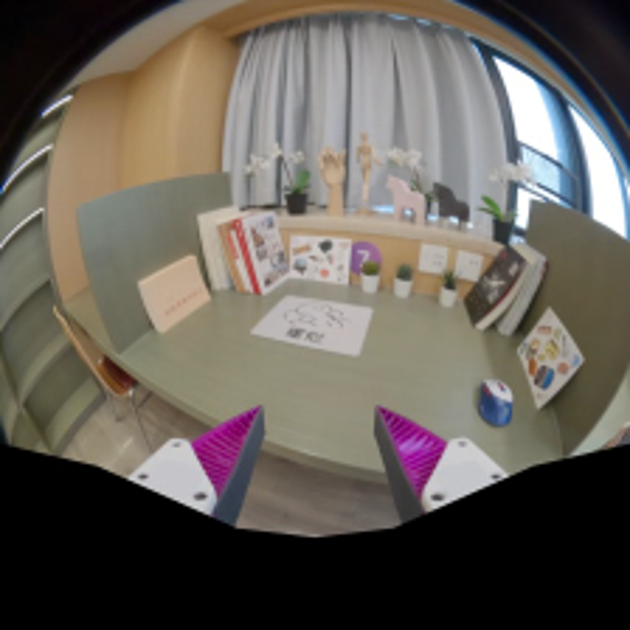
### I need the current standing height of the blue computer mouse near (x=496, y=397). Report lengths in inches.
Around 1.6 in

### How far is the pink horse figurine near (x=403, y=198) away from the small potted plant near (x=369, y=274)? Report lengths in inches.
Around 11.1 in

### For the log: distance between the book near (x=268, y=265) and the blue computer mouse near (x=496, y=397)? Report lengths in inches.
Around 27.5 in

